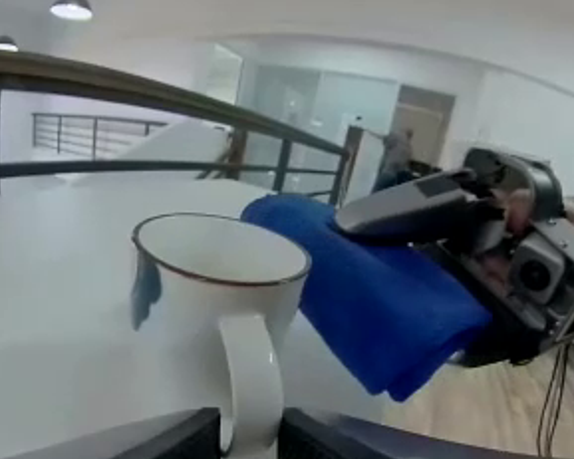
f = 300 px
pixel (332, 28) further from lens than pixel (56, 138) no
pixel (332, 231) further from lens than pixel (140, 50) no
pixel (96, 132) further from lens than pixel (191, 150) yes
